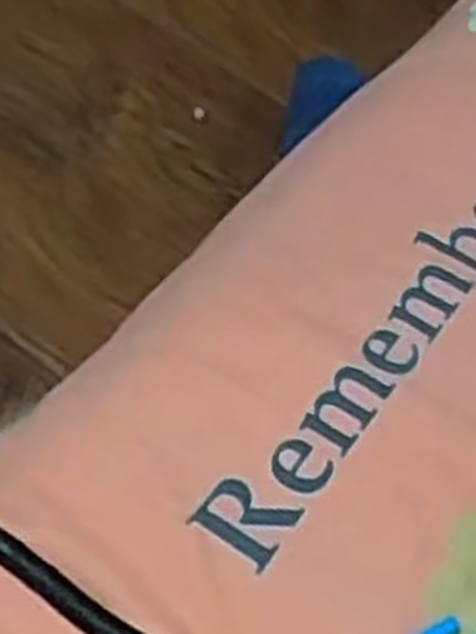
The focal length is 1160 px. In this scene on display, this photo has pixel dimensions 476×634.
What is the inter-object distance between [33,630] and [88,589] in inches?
1.08

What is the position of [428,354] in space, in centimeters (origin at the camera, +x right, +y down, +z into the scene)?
(9.7, 1.9, 59.4)

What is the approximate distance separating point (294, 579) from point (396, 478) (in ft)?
0.223

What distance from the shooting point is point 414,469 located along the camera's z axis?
22.36 inches

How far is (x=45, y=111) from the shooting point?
1286 mm

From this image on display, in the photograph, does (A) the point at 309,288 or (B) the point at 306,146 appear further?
(B) the point at 306,146

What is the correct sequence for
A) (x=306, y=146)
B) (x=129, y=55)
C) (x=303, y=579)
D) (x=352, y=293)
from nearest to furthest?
(x=303, y=579) → (x=352, y=293) → (x=306, y=146) → (x=129, y=55)

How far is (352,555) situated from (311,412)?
0.071 meters

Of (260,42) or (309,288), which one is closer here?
(309,288)

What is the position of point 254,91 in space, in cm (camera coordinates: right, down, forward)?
(1.8, -25.6, 130.4)

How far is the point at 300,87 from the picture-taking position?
4.193 ft

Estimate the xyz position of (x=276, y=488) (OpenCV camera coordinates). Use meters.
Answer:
(0.019, 0.079, 0.562)

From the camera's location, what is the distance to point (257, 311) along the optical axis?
624mm

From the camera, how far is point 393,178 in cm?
67.0

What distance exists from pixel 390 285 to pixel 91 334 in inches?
21.99

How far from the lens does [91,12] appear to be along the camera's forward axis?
4.519 feet

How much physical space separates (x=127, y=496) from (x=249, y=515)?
0.057 meters

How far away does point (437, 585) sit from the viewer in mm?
541

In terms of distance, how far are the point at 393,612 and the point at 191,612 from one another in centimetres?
8.8

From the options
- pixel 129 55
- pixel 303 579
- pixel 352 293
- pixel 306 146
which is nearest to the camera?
pixel 303 579

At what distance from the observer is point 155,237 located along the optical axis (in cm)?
120.4

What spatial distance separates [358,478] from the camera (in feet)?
1.853

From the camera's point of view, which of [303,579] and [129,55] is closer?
[303,579]
